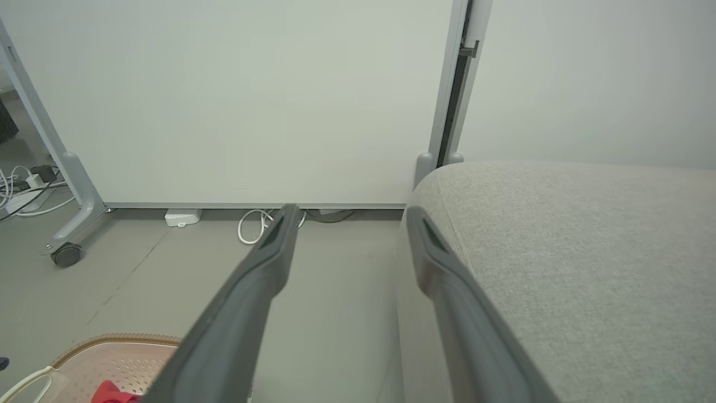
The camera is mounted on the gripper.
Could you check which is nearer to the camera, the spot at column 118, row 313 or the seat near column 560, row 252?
The seat near column 560, row 252.
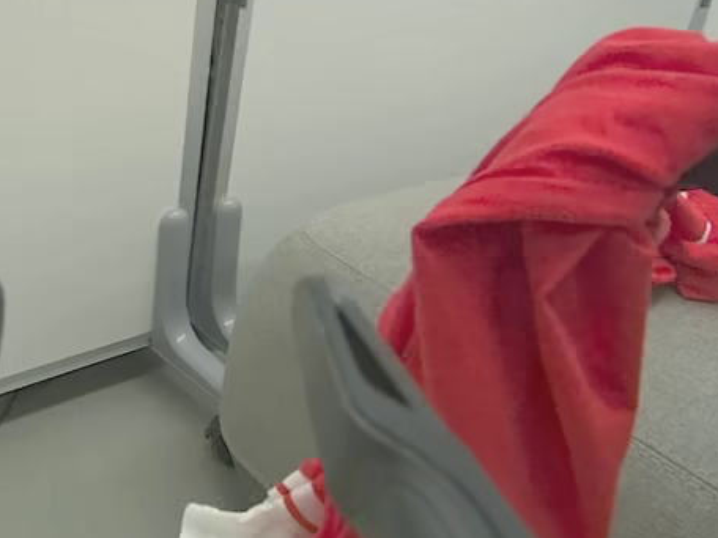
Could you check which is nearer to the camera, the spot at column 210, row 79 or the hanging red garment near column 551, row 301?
The hanging red garment near column 551, row 301.
